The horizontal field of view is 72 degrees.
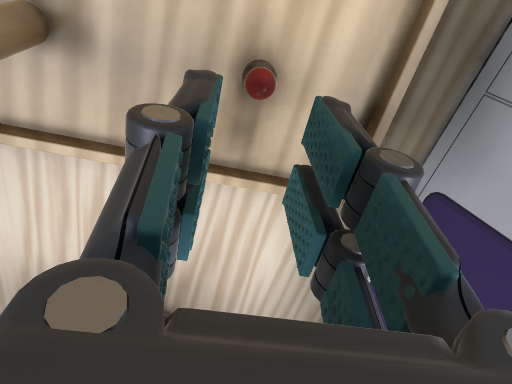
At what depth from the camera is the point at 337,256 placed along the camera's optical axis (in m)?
0.105

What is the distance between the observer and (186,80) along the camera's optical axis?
11.5cm

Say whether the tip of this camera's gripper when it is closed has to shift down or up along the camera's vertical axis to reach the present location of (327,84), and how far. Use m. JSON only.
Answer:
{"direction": "up", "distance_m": 0.041}

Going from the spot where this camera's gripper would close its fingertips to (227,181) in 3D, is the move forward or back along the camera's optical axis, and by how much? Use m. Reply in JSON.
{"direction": "forward", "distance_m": 0.052}

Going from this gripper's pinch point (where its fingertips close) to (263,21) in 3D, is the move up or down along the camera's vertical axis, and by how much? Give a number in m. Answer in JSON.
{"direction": "up", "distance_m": 0.063}

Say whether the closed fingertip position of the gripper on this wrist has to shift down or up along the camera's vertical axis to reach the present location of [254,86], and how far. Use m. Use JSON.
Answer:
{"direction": "up", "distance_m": 0.035}

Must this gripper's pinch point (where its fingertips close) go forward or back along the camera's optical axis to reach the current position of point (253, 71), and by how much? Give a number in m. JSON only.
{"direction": "forward", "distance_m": 0.020}

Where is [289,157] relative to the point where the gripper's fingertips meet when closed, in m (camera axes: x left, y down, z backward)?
(-0.017, -0.009, -0.057)

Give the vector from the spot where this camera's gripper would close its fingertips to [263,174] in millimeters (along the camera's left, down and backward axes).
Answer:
(-4, 0, -60)

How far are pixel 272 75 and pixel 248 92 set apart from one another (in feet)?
0.041

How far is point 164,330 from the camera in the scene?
0.041 m

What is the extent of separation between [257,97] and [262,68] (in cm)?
1.2

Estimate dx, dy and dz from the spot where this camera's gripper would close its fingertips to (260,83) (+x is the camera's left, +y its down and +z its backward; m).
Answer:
(-0.001, -0.036, -0.019)

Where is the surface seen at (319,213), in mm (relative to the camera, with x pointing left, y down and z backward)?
(-22, 7, -121)

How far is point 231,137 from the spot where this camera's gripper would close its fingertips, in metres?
0.054

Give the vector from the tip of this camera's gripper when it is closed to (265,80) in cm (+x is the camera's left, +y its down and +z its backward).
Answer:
(-0.3, -3.7, -1.9)

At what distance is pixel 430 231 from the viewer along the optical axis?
0.224 feet

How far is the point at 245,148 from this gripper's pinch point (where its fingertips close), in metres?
0.055

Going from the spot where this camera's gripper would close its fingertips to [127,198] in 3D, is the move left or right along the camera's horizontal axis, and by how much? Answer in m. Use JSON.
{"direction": "left", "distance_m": 0.022}

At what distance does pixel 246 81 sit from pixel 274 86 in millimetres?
12
